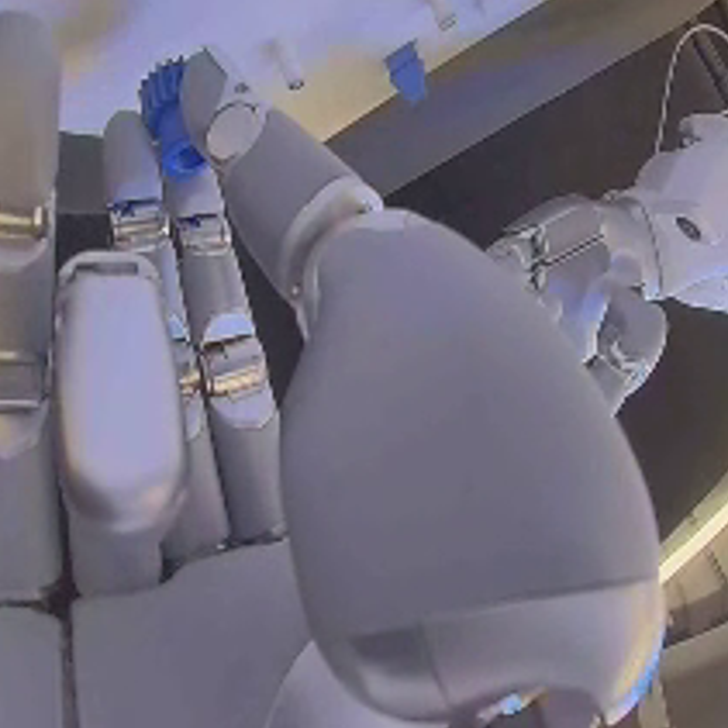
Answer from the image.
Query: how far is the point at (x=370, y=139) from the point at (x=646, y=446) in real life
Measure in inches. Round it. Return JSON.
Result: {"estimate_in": 46}
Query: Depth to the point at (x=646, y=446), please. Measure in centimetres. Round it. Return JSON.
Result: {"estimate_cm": 118}
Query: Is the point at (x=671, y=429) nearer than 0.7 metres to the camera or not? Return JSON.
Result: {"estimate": false}
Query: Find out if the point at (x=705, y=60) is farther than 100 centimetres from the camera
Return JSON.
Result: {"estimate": false}
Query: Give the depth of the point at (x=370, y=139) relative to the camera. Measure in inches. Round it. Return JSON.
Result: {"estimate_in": 16}
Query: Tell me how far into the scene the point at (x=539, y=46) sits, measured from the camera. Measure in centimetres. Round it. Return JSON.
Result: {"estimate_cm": 36}
